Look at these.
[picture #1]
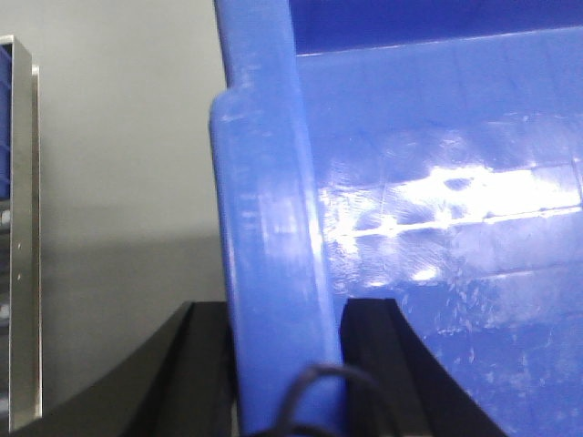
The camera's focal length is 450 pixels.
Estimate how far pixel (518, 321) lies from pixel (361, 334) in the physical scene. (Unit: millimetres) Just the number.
212

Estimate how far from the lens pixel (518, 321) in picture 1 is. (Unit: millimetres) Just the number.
260

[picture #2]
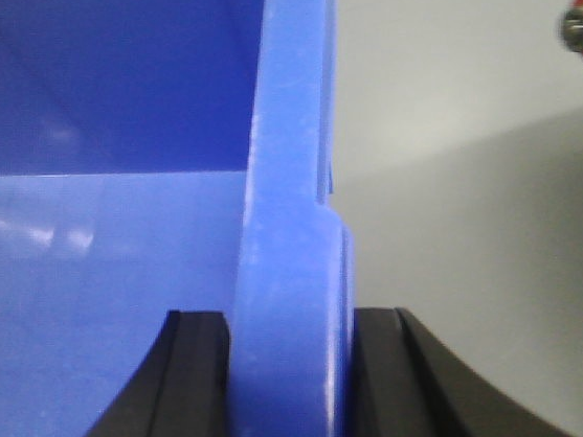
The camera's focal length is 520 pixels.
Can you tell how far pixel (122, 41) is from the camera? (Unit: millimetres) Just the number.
214

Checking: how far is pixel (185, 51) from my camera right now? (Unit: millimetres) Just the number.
219

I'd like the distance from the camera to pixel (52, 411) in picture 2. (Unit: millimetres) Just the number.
260

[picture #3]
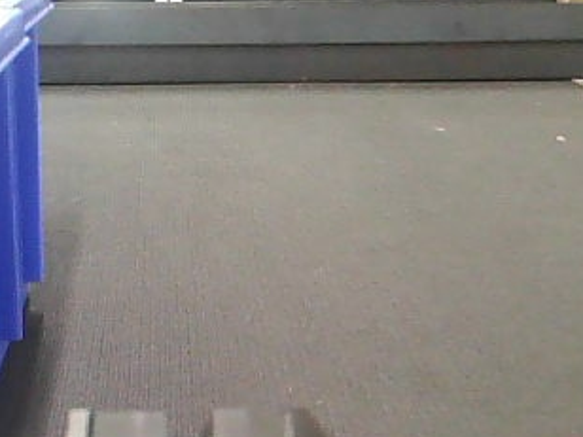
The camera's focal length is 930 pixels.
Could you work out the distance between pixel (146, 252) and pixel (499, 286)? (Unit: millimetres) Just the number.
207

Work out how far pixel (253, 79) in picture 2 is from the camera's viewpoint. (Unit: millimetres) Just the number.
234

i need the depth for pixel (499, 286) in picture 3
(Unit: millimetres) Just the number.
542

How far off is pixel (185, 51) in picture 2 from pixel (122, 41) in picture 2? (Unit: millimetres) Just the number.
26

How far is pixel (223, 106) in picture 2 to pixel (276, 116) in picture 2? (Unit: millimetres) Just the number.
143

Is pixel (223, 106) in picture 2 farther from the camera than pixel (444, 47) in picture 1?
no

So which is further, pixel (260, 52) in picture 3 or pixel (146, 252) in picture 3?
pixel (260, 52) in picture 3

